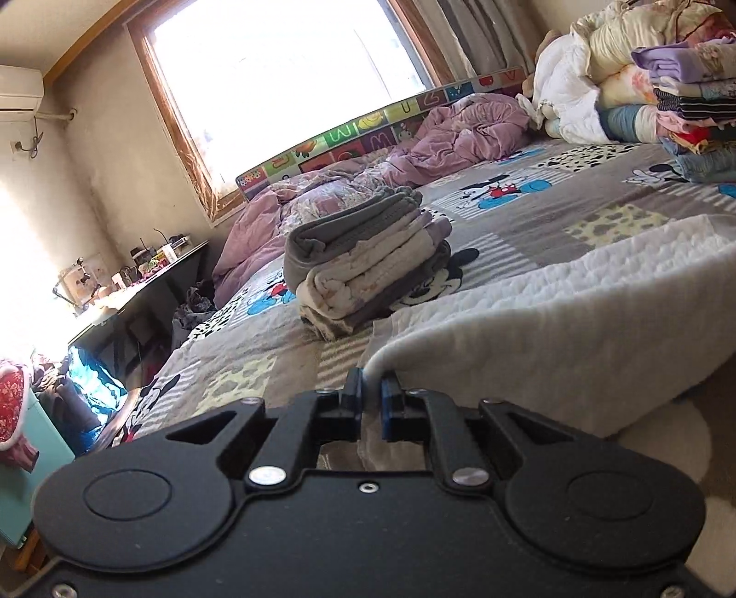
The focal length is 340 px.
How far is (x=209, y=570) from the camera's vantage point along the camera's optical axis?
35 millimetres

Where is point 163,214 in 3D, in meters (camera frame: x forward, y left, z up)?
(1.665, 1.176, 0.472)

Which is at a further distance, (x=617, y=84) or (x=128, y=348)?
(x=128, y=348)

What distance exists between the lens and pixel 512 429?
77 mm

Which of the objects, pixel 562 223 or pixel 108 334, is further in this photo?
pixel 108 334

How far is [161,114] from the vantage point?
145.6 cm

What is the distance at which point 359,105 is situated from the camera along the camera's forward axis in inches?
62.46

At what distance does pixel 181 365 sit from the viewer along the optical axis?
0.64 m

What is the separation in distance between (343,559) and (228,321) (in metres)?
0.82

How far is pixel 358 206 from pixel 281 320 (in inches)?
10.01

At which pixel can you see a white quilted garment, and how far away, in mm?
[551,313], 158 mm

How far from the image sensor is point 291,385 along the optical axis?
1.281 ft

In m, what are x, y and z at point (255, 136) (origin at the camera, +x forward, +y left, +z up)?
(1.619, 0.611, 0.854)

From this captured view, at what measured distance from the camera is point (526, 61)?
141.7 centimetres

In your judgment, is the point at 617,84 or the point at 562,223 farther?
the point at 617,84

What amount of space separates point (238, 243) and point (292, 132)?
661 mm

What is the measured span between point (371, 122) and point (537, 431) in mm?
1745

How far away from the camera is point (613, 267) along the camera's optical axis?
27.8cm
